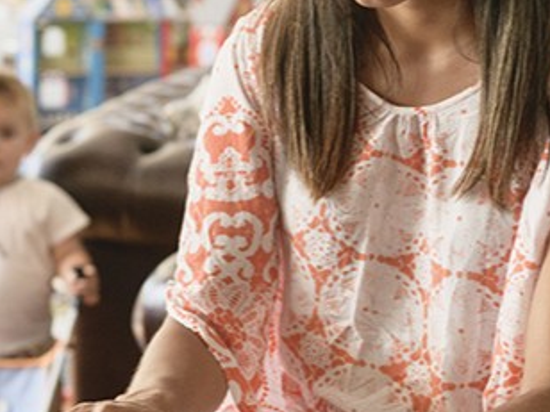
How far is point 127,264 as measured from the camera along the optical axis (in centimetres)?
381

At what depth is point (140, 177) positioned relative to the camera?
371cm

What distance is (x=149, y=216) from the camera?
373 cm

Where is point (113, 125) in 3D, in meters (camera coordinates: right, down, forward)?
(-0.34, -0.17, 3.94)

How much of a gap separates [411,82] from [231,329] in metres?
0.29

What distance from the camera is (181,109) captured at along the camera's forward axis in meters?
4.24

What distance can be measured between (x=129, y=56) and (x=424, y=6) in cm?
600

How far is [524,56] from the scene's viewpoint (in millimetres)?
1702

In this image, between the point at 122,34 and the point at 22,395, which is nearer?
the point at 22,395

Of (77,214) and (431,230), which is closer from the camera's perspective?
(431,230)

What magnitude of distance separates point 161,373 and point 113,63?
6024 mm

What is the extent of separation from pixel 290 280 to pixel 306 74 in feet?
0.66

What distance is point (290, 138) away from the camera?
5.89 ft

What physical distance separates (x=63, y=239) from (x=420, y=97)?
190 centimetres

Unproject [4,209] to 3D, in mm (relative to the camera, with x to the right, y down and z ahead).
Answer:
(-529, 8, 3614)

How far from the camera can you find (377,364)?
1.77 metres

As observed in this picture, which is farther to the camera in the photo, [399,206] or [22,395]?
[22,395]

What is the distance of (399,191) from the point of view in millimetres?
1774

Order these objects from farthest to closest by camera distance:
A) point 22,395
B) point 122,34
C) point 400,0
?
point 122,34 > point 22,395 > point 400,0

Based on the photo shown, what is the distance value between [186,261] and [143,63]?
5.94 m

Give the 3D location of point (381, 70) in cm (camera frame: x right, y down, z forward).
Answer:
(10, -13, 180)

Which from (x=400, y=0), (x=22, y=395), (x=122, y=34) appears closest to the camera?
(x=400, y=0)

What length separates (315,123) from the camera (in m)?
1.78
